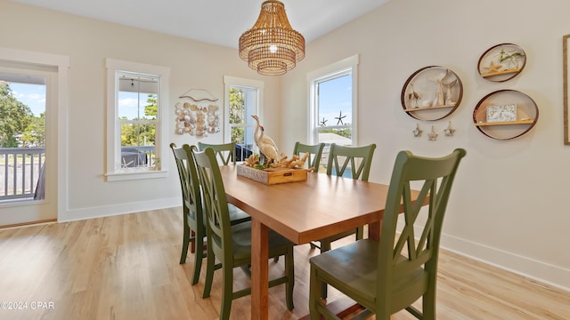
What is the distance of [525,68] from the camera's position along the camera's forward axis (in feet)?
6.64

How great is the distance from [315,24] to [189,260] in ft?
10.8

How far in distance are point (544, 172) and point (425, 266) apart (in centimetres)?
157

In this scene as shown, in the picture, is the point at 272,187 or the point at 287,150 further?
the point at 287,150

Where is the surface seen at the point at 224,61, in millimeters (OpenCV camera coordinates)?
(-1015, -1661, 4371)

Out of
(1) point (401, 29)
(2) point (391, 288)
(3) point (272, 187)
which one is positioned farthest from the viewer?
(1) point (401, 29)

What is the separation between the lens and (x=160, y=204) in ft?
12.9

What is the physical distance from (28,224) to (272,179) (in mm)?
3447

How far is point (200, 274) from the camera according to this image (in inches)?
80.8

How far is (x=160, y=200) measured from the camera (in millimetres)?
3926

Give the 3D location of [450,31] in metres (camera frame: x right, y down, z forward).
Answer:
(1.58, -1.23, 2.47)

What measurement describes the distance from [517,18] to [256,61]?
2.12 m

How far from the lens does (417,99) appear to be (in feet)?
9.02

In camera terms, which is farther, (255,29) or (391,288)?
(255,29)

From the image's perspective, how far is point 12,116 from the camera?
3.10 metres

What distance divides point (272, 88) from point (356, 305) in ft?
13.3

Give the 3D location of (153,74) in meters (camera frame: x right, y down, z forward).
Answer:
(-1.91, -1.25, 3.77)

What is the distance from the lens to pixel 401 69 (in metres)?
2.89

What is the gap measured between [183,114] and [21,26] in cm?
198

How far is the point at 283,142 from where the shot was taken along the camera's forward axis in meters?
4.88

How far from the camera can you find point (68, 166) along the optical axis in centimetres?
330

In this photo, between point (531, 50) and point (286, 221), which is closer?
point (286, 221)

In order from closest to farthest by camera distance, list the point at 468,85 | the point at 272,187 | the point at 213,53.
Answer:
1. the point at 272,187
2. the point at 468,85
3. the point at 213,53
